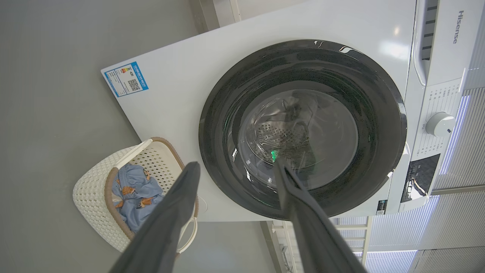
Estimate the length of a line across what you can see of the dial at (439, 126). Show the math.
Physical span: about 5.3 cm
Endpoints: (435, 136), (446, 113)
Apparent span = sqrt((446 - 435)^2 + (136 - 113)^2) = 25 px
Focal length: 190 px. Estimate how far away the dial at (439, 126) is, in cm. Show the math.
Depth = focal length * physical span / apparent span = 190 * 5.3 / 25 = 40.3 cm
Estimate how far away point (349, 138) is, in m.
0.447
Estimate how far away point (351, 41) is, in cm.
32.1
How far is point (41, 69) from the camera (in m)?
0.337
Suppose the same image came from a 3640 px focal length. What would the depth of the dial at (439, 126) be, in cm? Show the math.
Depth = focal length * physical span / apparent span = 3640 * 5.3 / 25 = 771.7 cm
